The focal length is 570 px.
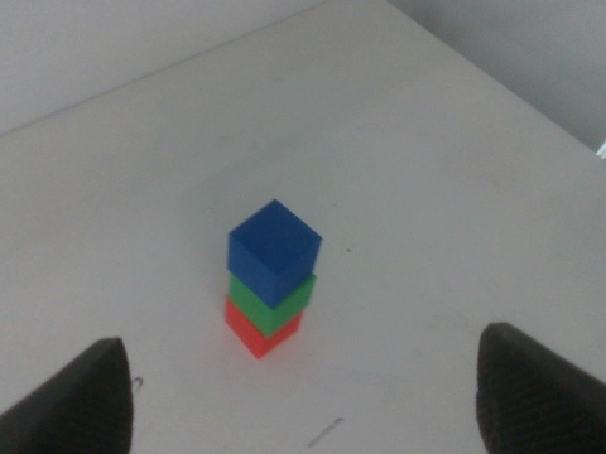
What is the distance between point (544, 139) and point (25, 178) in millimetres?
648

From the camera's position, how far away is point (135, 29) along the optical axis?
0.67 metres

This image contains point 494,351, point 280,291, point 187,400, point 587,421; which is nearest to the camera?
point 587,421

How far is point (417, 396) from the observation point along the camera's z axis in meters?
0.52

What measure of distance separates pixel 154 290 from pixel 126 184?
150 mm

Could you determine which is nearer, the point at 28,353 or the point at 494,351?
the point at 494,351

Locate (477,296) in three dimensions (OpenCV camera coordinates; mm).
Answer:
(181, 73, 600)

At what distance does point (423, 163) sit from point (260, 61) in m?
0.28

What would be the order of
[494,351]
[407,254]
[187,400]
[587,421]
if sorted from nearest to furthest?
[587,421] → [494,351] → [187,400] → [407,254]

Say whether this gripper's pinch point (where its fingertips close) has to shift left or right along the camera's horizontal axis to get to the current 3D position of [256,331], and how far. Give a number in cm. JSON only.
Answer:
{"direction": "left", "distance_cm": 4.0}

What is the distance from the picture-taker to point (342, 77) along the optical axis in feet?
2.68

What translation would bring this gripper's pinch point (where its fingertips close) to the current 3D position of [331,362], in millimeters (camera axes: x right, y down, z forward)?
(25, 95, 414)

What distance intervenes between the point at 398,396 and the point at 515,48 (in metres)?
0.64

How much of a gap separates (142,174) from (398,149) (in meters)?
0.32

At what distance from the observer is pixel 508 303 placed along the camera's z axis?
599 millimetres

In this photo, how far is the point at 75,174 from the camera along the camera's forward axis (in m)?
0.64

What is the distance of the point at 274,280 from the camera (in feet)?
1.33

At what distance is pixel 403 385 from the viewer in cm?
52.8

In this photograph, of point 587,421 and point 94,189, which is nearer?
point 587,421

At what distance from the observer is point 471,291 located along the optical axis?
0.60 m

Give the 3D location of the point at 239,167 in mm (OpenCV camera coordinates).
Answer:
(-77, -72, 687)

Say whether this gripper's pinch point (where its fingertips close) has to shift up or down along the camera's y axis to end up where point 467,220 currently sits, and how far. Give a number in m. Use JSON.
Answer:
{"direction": "up", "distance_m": 0.039}

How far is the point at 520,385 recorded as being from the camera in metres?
0.10

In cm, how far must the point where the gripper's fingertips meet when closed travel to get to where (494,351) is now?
3.7

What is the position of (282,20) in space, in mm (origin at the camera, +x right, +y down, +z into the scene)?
(-32, -313, 869)

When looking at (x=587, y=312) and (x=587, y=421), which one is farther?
(x=587, y=312)

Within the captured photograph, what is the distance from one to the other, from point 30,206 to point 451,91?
0.57m
